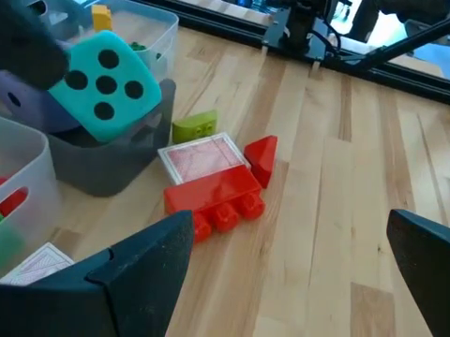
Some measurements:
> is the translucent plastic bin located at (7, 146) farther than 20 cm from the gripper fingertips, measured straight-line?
Yes.
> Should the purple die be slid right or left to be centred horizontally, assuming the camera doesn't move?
Right.
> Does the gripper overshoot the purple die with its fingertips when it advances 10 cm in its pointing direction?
No.
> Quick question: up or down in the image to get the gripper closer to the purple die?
Up.
